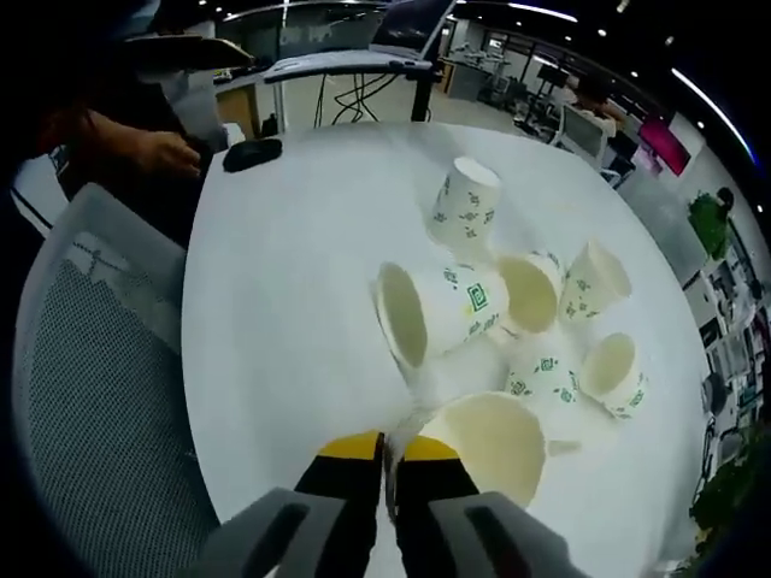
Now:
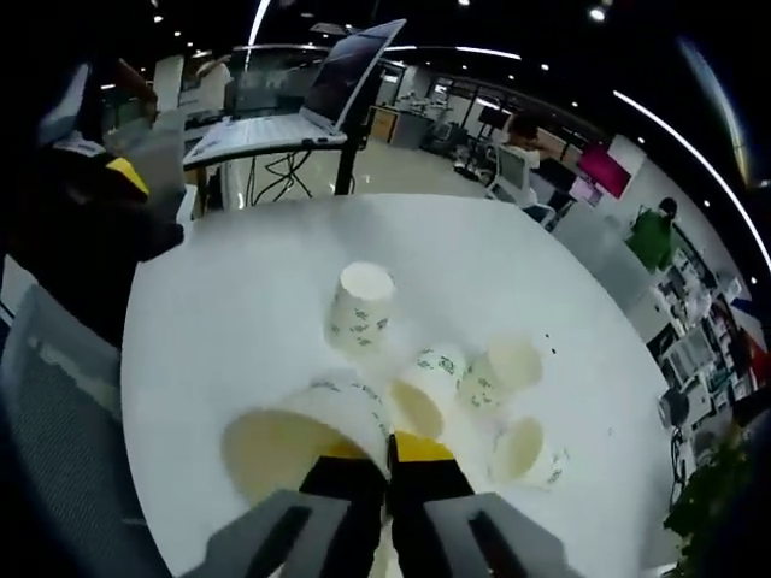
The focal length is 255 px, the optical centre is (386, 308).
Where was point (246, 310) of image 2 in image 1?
[339, 204]
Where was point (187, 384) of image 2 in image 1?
[269, 271]
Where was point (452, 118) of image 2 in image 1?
[510, 72]
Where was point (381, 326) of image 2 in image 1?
[487, 219]
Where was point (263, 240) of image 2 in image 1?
[348, 150]
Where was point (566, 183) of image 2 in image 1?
[628, 151]
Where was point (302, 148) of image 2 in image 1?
[389, 71]
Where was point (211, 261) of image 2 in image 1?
[294, 167]
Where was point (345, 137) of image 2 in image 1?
[430, 64]
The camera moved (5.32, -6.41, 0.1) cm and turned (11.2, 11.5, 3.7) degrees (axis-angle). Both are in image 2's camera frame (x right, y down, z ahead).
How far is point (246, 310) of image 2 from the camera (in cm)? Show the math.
Same point in image 1: (339, 204)
Lens distortion: too large to triangulate
Estimated depth: about 27.6 cm
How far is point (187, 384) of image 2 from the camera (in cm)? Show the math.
Same point in image 1: (269, 271)
Lens distortion: too large to triangulate
Estimated depth: about 19.5 cm
